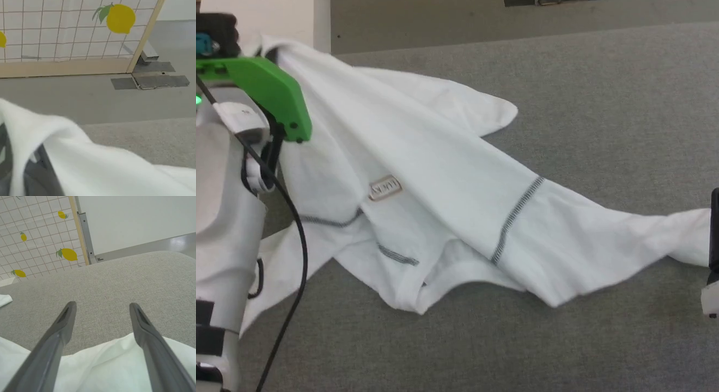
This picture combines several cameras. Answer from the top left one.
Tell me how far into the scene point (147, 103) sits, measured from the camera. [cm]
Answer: about 86.9 cm
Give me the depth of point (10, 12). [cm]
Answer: about 63.3 cm
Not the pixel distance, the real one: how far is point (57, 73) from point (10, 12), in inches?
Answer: about 10.3 in
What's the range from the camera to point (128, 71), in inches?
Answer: about 36.5 in
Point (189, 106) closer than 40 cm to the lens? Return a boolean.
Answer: false
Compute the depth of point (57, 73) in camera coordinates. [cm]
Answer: about 84.0 cm
